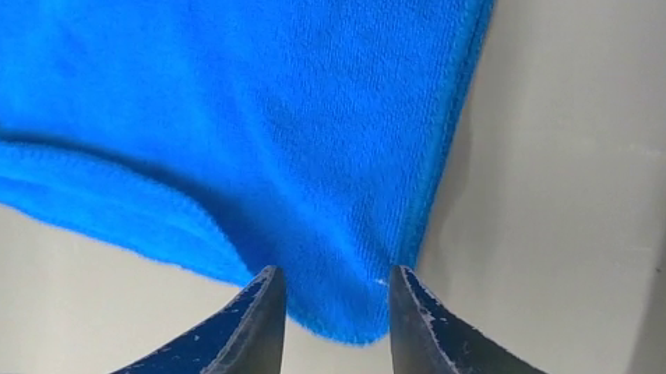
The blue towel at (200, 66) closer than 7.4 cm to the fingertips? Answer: No
